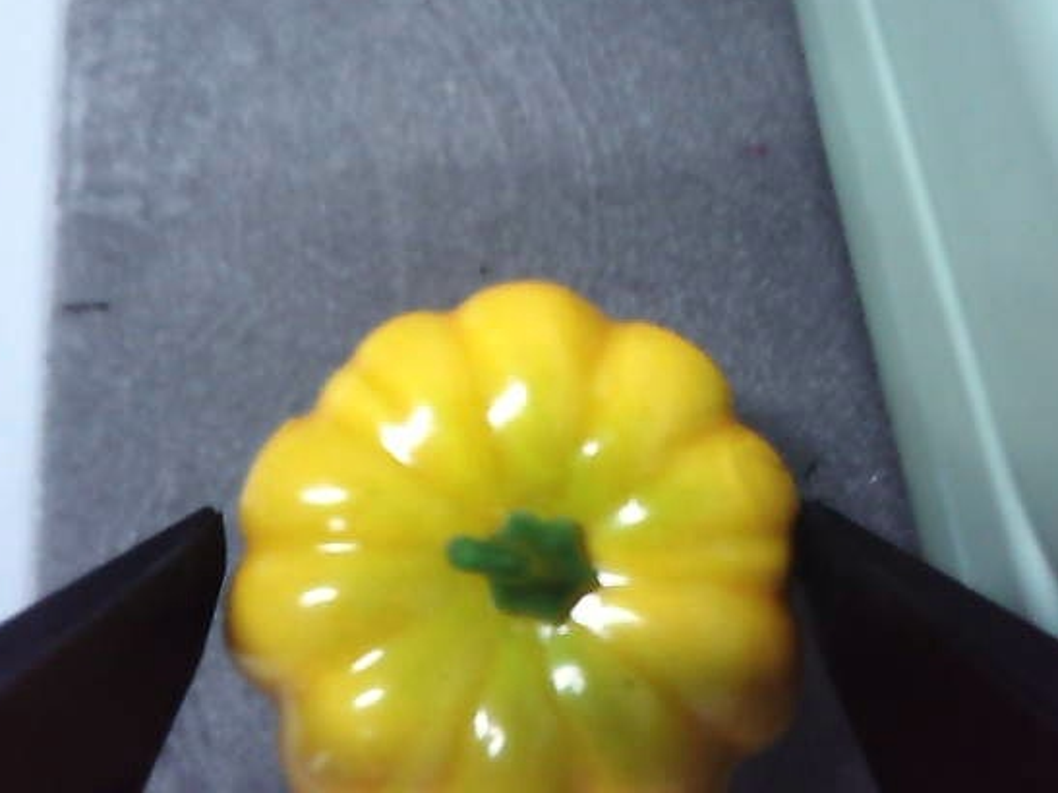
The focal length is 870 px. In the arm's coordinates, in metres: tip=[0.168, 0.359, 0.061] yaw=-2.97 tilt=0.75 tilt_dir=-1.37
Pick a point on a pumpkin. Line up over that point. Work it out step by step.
Pumpkin: at (515, 542)
Where the gripper would land: (517, 535)
Gap right in the image ≈ 0.000 m
Gap up in the image ≈ -0.004 m
Image right, in the arm's axes = (cos(yaw), sin(yaw)) = (cos(-2.97), sin(-2.97)) = (-0.985, -0.171)
Image up, in the arm's axes = (-sin(yaw), cos(yaw)) = (0.171, -0.985)
Move = gap right · image right + gap up · image up = 0.000 · (-0.985, -0.171) + (-0.004) · (0.171, -0.985) = (-0.001, 0.004) m
Target = tip + move = (0.168, 0.359) + (-0.001, 0.004) = (0.167, 0.363) m
Length of the move = √((-0.001)² + 0.004²) = 0.004 m
Lined up before the move (within 0.02 m)? 0.004 < 0.02, so yes
